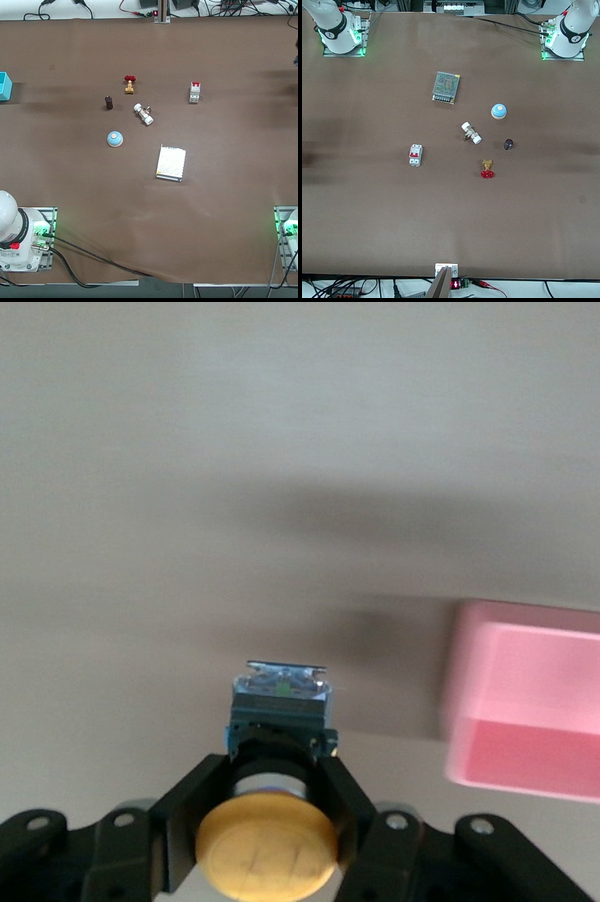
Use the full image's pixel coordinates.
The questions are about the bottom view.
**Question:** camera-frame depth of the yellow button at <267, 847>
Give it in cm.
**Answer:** 12.4 centimeters.

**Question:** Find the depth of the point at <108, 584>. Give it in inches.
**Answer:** 13.9 inches.

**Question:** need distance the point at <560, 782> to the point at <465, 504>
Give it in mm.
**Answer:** 190 millimeters.

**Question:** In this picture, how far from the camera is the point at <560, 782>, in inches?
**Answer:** 12.0 inches.

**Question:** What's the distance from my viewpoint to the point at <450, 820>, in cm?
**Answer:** 38.9 centimeters.

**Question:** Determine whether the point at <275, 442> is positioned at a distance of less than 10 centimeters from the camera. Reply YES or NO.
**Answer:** NO.

